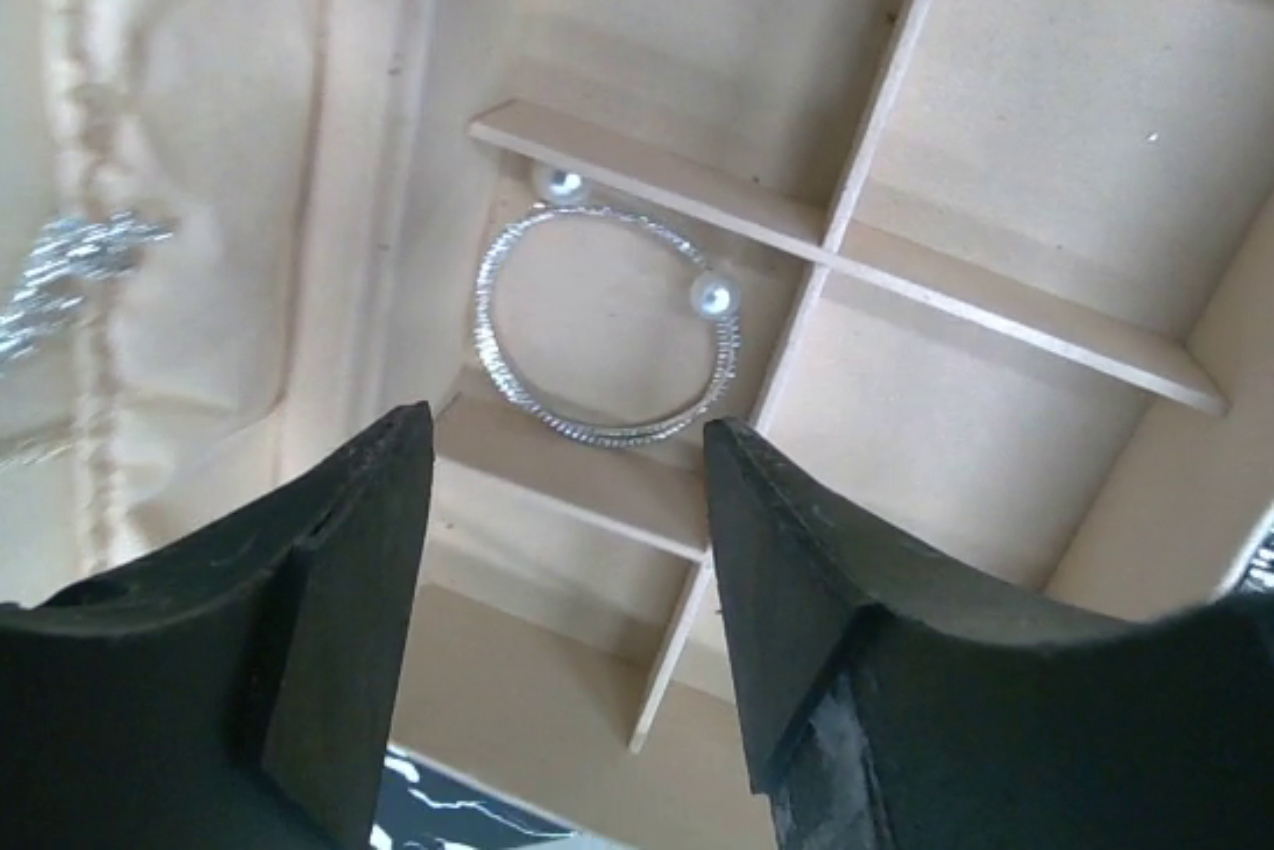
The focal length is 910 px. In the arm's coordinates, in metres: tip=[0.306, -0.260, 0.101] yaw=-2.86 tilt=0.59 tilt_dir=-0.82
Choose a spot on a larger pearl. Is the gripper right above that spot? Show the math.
Larger pearl: at (716, 292)
Spot straight below the gripper: (667, 271)
Offset right in the image ≈ 0.012 m
Offset up in the image ≈ -0.004 m
Image right, in the arm's axes = (cos(yaw), sin(yaw)) = (cos(-2.86), sin(-2.86)) = (-0.961, -0.278)
Image up, in the arm's axes = (-sin(yaw), cos(yaw)) = (0.278, -0.961)
Move = offset right × image right + offset up × image up = 0.012 × (-0.961, -0.278) + (-0.004) × (0.278, -0.961) = (-0.013, 0.001) m
Target = tip + move = (0.306, -0.260) + (-0.013, 0.001) = (0.293, -0.259) m
Length of the move = √((-0.013)² + 0.001²) = 0.013 m
Lined up (within 0.02 m)? 0.013 < 0.02, so yes
